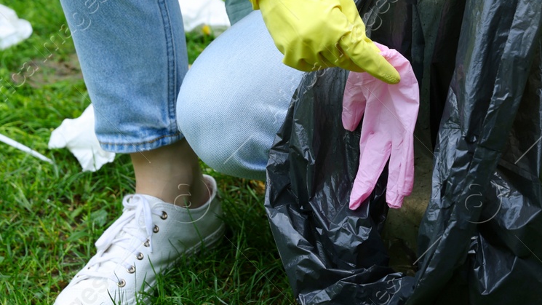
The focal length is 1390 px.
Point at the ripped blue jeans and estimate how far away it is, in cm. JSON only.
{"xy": [143, 5], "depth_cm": 151.4}
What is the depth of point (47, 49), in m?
2.086
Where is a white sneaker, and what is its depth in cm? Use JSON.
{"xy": [134, 259], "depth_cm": 157.1}
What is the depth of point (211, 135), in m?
1.473
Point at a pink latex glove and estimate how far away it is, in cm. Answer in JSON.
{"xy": [383, 129], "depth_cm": 136.1}
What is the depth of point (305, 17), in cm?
130.5
